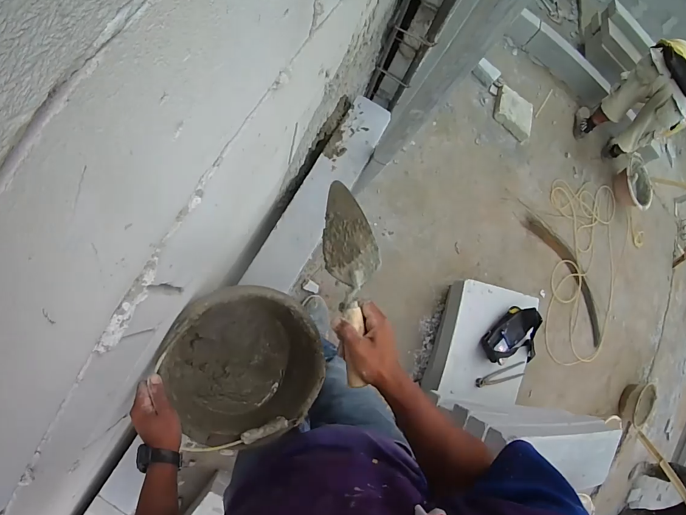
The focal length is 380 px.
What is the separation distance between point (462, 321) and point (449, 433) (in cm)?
91.5

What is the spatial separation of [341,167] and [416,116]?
10.64 inches

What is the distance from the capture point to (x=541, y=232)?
5.453ft

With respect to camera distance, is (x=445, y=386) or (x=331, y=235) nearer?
(x=331, y=235)

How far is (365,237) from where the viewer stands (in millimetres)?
573

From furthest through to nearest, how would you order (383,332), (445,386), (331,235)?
(445,386) > (331,235) > (383,332)

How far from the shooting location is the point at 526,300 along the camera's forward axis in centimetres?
136.3

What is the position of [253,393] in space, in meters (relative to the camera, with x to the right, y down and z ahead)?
(-0.158, 0.257, 0.655)

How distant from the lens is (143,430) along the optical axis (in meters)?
0.449

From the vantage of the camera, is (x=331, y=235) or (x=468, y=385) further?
(x=468, y=385)

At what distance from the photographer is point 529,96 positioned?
1748 mm

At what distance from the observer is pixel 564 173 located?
68.45 inches

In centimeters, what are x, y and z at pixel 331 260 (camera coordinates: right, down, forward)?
(-1.8, 0.4, 59.8)

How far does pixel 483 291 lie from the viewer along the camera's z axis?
4.351 feet

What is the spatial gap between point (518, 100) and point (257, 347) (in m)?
1.711

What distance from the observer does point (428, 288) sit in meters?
1.497

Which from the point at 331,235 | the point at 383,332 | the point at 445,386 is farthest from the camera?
the point at 445,386

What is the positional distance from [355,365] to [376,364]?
3.3cm

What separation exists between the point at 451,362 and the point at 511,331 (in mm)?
261

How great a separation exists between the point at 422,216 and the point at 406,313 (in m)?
0.399

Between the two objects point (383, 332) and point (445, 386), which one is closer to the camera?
point (383, 332)

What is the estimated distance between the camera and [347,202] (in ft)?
1.878

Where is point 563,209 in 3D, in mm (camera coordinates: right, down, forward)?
(1179, -219, 1700)
